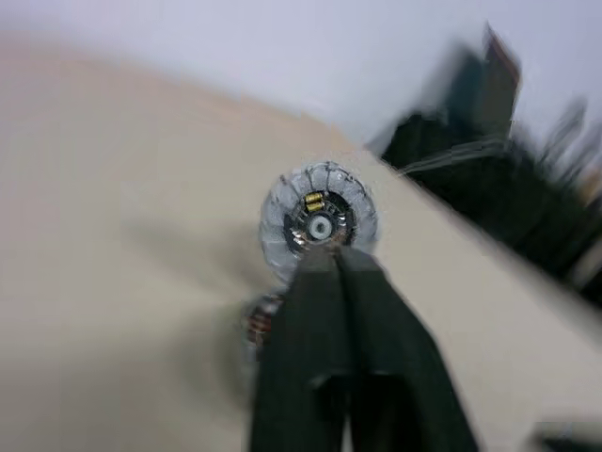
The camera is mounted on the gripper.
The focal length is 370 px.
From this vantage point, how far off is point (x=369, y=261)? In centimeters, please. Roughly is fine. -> 8 centimeters
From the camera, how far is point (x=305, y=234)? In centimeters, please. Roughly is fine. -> 25 centimeters
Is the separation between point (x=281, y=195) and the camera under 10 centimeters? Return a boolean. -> false
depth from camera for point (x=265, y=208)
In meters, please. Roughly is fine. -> 0.25 meters
